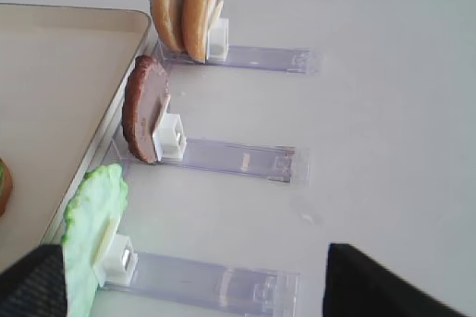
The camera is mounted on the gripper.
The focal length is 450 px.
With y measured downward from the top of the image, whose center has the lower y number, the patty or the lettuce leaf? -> the patty
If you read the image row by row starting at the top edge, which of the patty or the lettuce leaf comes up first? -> the patty
